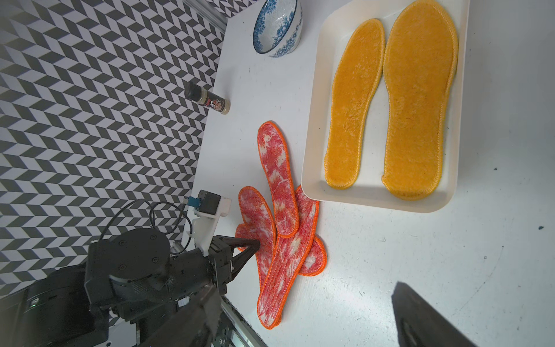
1. For the gripper to distance itself from the yellow insole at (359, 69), does it need to move left or right?
A: right
B: left
B
2. quick check: gripper to the left of the shallow white box at (368, 193)?
A: No
B: Yes
B
3. Is the yellow insole located up or down from the shallow white box at (368, 193), as seen in the picture?
A: up
B: down
A
